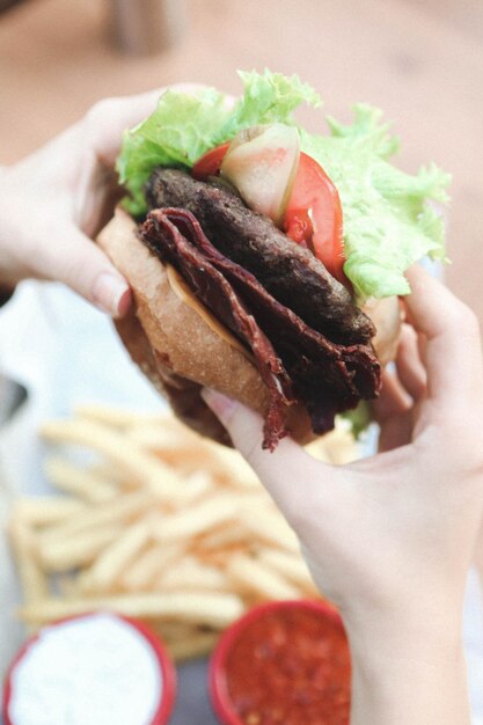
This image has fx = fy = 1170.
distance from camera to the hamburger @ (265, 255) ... 36.9 centimeters.
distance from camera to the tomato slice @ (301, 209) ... 38.8 centimeters.
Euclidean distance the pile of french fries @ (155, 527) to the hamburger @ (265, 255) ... 18.5 centimeters.
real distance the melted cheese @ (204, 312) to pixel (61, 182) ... 12.5 centimeters.
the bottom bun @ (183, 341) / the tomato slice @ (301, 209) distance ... 6.1 centimeters.
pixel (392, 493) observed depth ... 39.7 centimeters.
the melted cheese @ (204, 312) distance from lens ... 39.5 centimeters.
